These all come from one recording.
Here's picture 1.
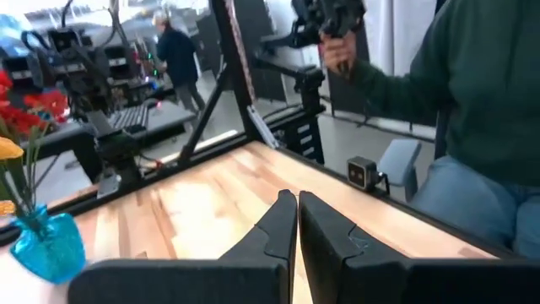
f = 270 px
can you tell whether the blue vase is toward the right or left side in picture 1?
left
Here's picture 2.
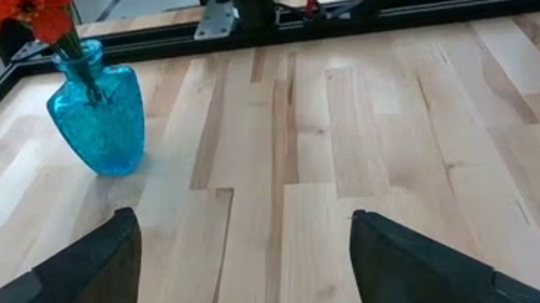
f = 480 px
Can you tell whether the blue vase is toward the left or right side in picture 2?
left
